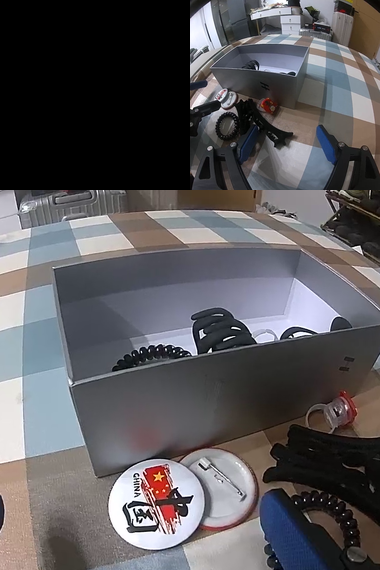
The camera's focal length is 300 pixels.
How far do you reckon point column 290, row 509 is from point column 172, row 564 in cm? Tell me briefly.
Answer:
About 5.5 cm.
How far off is the silver box @ column 228, row 405 from whoever took this picture in cm? Tell me briefly.
Answer:
13.1 cm, roughly.
Tell me the distance from the viewpoint to point column 226, row 424. (in cm) Tell me briefly.
Answer:
Approximately 14.3 cm.
